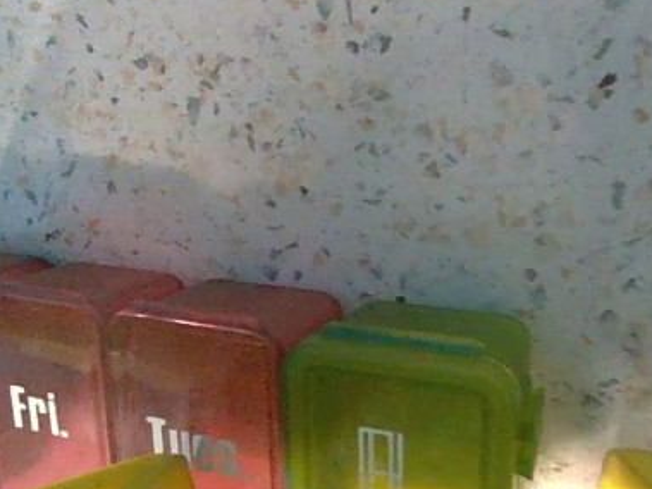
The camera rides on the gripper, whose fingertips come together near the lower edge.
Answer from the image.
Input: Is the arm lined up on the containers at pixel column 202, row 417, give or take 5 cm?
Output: Yes.
